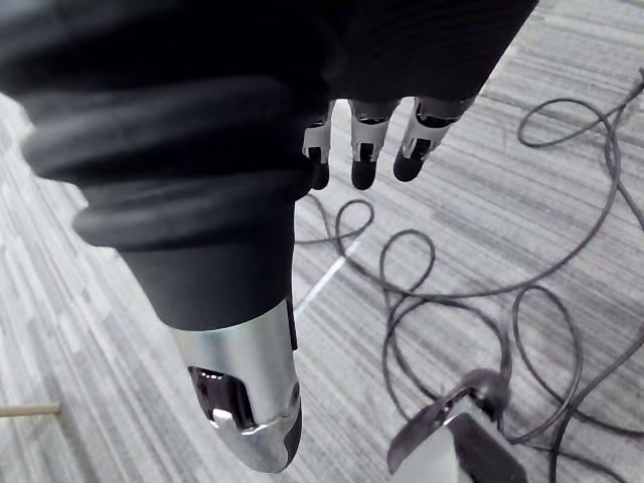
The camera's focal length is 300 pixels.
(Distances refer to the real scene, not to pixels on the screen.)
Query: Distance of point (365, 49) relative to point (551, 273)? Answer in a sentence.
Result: I get 49.7 centimetres.
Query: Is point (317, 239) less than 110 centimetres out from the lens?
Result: yep
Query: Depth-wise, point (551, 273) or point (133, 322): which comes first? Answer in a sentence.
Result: Point (551, 273) is closer.
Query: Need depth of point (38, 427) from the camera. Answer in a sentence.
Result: The depth is 72.4 centimetres.
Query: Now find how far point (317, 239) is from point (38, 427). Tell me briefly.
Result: Roughly 81.6 centimetres in a straight line.
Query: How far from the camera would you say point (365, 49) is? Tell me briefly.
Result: Around 6.7 centimetres.
